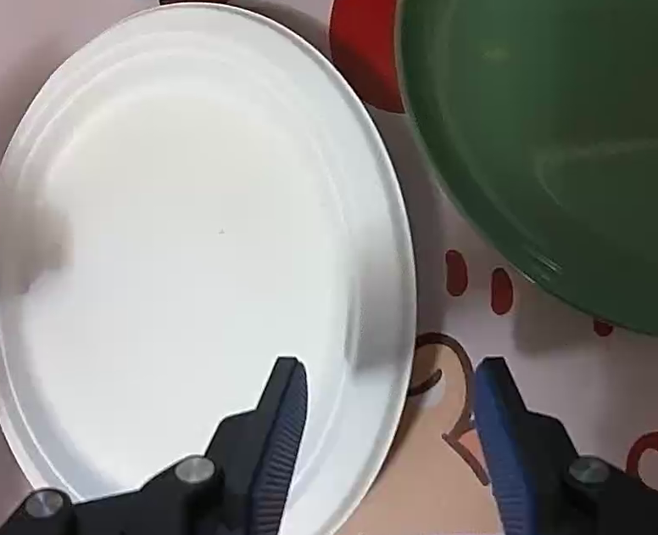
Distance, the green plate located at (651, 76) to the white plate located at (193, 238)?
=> A string stretched from the green plate located at (651, 76) to the white plate located at (193, 238) would measure 6.5 inches.
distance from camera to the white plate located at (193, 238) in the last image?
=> The distance between the lens and the white plate located at (193, 238) in the last image is 7.4 inches.
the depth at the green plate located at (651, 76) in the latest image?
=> The estimated depth of the green plate located at (651, 76) in the latest image from the camera is 5.0 inches.
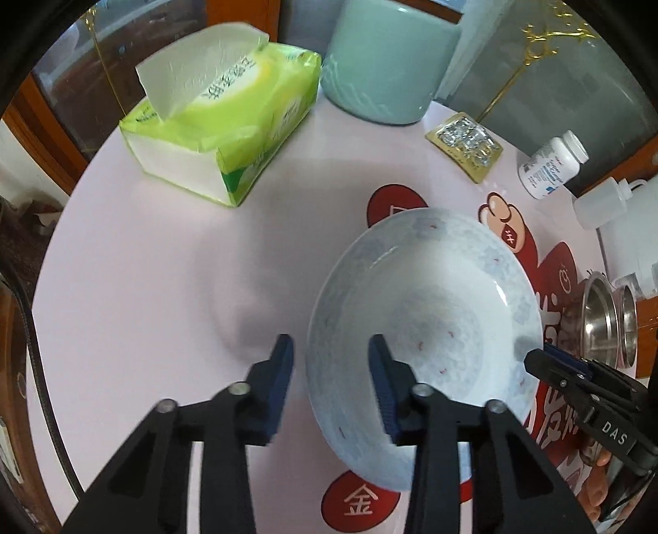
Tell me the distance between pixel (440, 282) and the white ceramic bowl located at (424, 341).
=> The direct distance between pixel (440, 282) and the white ceramic bowl located at (424, 341) works out to 1.6 inches.
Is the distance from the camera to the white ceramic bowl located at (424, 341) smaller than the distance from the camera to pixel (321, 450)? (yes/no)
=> No.
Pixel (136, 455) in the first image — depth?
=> Looking through the camera, pixel (136, 455) in the first image is about 7.7 inches away.
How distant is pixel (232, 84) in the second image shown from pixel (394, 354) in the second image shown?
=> The distance from pixel (394, 354) in the second image shown to pixel (232, 84) in the second image shown is 7.4 inches.
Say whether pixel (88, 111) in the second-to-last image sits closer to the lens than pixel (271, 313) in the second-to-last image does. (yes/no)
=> No.
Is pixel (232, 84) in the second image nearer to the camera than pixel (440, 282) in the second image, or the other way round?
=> Of the two, pixel (440, 282) in the second image and pixel (232, 84) in the second image, the one nearest the camera is pixel (232, 84) in the second image.
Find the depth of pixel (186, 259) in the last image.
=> The distance from the camera to pixel (186, 259) in the last image is 5.4 inches.
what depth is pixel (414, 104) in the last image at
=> The photo places pixel (414, 104) in the last image at a depth of 6.9 inches.
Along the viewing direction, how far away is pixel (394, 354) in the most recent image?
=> The depth at pixel (394, 354) in the most recent image is 5.5 inches.
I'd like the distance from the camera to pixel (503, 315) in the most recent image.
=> Pixel (503, 315) in the most recent image is at a depth of 5.9 inches.
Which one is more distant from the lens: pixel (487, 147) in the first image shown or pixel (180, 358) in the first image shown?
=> From the camera's viewpoint, the farther of pixel (487, 147) in the first image shown and pixel (180, 358) in the first image shown is pixel (180, 358) in the first image shown.
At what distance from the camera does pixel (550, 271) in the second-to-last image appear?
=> The camera is separated from pixel (550, 271) in the second-to-last image by 5.0 inches.
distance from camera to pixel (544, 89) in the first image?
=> Judging by eye, pixel (544, 89) in the first image is 5.5 inches from the camera.
